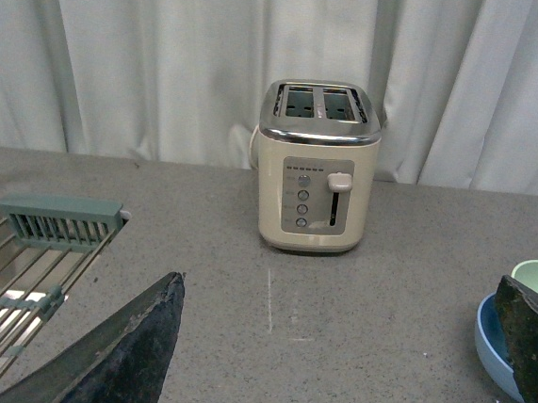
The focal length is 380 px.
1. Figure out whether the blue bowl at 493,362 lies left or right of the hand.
Right
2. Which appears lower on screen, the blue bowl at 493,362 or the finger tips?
The blue bowl at 493,362
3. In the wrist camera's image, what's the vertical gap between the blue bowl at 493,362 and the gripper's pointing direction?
Down by 21.8 centimeters
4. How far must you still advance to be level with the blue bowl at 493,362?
14.8 centimeters
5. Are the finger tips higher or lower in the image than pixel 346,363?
Higher
